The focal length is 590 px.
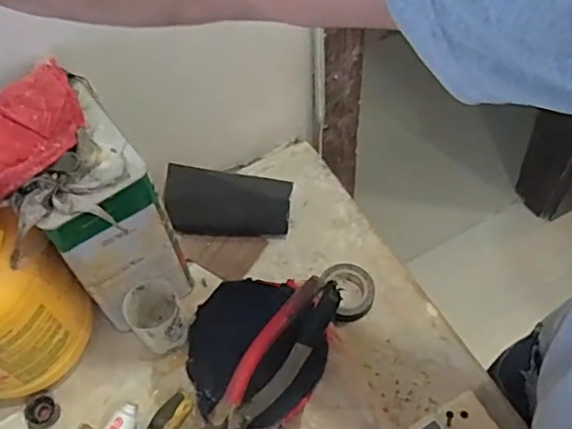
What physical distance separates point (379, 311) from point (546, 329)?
18.4 cm

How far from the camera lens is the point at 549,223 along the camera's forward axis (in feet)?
6.271

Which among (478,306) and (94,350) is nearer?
(94,350)

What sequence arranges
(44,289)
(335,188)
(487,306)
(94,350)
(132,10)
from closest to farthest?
1. (132,10)
2. (44,289)
3. (94,350)
4. (335,188)
5. (487,306)

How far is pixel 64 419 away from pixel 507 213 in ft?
5.407

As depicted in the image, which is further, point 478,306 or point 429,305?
point 478,306

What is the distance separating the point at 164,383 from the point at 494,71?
52.0cm

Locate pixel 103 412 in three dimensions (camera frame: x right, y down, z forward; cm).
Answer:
(-19.6, 21.2, 63.0)

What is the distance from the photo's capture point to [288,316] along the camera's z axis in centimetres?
57.5

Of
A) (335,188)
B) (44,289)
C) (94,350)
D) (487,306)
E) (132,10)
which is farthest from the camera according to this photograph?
(487,306)

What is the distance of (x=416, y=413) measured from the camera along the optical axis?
618 mm

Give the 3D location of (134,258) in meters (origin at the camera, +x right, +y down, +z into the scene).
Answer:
(-0.152, 0.044, 0.590)

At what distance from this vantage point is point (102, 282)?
0.588 m

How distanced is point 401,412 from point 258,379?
162 millimetres

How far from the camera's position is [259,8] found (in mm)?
280

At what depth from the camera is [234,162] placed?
0.868m

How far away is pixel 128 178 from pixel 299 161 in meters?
0.330

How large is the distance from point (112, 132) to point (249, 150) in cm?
32.7

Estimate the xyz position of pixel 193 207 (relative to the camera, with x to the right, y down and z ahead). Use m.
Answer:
(-0.115, -0.009, 0.732)

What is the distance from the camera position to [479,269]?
1936 mm

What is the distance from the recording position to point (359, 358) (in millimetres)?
653

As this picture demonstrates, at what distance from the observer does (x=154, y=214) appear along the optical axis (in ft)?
1.865
